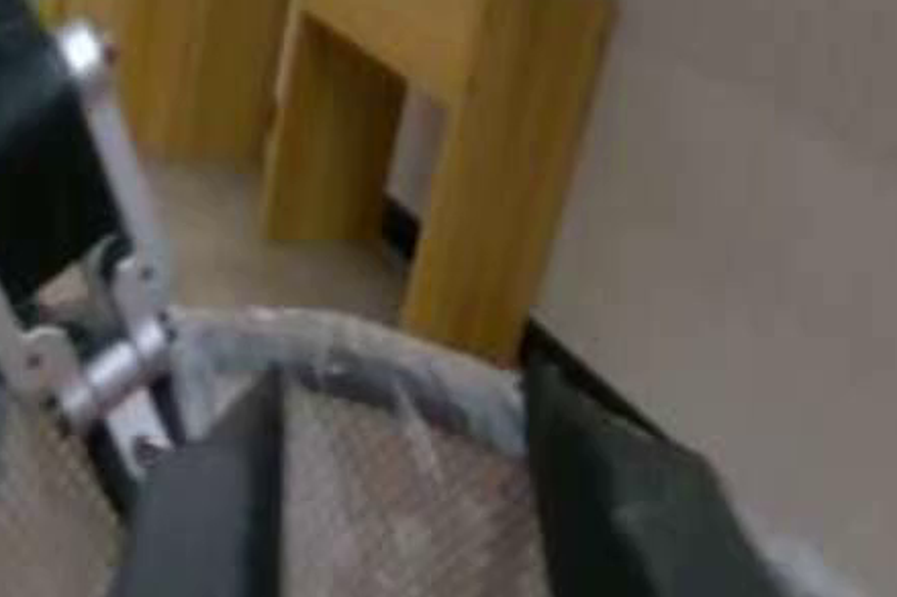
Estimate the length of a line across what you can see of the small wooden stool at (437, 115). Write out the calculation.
Physical size ≈ 40.5 cm
Endpoints: (285, 75), (575, 152)
Size in the image = √((575 − 285)² + (152 − 75)²) = 300 px
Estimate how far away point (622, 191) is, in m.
1.192
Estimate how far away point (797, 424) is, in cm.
102.7
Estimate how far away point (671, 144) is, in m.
1.139
